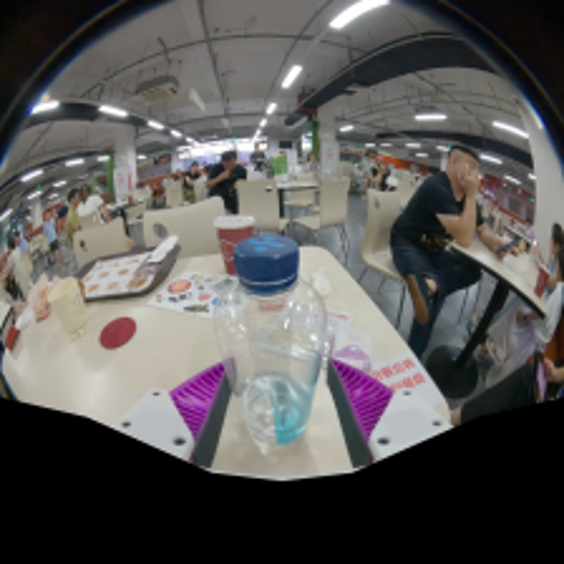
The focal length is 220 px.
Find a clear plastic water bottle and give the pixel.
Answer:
[278, 341]

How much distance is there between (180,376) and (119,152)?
7699mm

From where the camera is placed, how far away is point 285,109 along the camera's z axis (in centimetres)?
574.4

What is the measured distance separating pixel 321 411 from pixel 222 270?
15.81 inches

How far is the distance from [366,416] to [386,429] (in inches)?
0.61

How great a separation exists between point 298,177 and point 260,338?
10.192 feet

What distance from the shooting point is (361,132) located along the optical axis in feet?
20.415

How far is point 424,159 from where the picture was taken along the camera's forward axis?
6.097 m

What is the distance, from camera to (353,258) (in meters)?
2.484

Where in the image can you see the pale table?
(152,366)

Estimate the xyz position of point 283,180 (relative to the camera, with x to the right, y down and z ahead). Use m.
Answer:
(-0.001, -1.169, 2.368)

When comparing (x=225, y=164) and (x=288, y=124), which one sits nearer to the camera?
(x=225, y=164)

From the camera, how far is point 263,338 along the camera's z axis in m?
0.092

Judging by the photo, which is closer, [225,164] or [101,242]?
[101,242]

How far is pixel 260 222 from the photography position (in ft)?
5.814

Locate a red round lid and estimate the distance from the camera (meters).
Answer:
[117, 331], 0.320 meters

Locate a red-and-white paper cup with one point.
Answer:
(235,242)

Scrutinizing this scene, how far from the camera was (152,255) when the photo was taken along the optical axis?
0.581 m

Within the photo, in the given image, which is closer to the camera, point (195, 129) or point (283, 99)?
point (283, 99)

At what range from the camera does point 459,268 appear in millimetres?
765

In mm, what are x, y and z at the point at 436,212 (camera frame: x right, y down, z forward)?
(730, -324, 817)
